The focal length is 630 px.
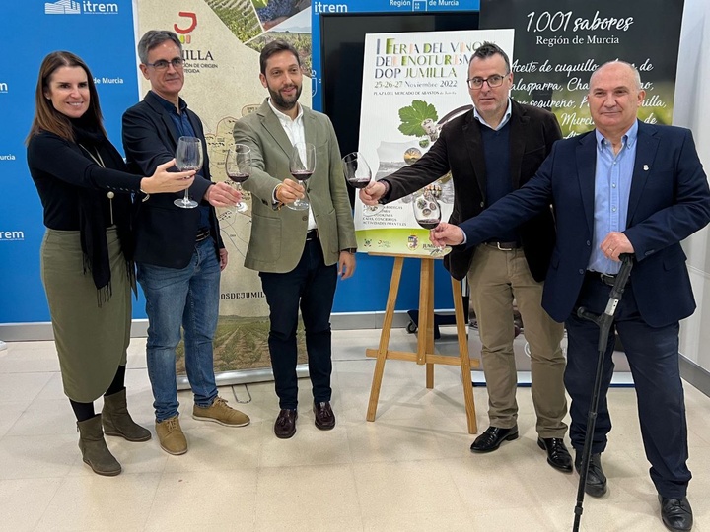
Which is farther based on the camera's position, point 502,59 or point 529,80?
point 529,80

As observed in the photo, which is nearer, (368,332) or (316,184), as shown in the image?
(316,184)

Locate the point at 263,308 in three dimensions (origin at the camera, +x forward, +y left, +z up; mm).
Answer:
(3918, 566, -266)

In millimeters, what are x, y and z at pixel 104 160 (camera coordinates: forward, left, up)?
(2723, 1082, 457)

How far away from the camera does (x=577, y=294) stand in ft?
8.10

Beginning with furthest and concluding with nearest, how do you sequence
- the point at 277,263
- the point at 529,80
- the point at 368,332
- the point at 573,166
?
the point at 368,332 > the point at 529,80 > the point at 277,263 > the point at 573,166

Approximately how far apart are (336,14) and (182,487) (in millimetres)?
2716

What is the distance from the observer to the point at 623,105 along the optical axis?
2287 millimetres

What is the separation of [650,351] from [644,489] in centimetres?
73

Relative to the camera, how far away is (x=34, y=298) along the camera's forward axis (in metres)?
4.75

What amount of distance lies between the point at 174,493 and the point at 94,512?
0.32 m

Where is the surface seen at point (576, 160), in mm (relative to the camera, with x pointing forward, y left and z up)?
(2463, -864, 414)

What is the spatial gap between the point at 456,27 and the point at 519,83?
0.53 m

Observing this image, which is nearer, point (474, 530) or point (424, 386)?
point (474, 530)

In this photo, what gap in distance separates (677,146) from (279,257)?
1729 millimetres

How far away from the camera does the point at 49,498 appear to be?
273 centimetres

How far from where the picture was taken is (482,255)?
9.57 feet

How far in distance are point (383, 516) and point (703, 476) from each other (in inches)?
57.8

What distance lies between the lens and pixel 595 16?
3.52 metres

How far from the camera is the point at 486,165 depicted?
9.21 ft

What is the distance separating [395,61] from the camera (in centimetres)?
346

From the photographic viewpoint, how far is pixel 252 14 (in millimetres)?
3502

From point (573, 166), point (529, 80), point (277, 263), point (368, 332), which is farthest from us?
point (368, 332)
